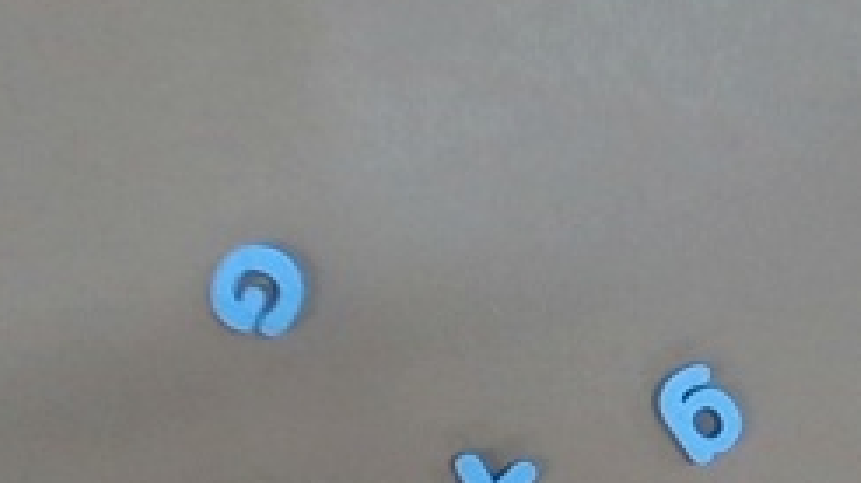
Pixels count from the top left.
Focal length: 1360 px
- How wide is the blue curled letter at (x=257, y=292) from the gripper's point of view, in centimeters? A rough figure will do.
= 3
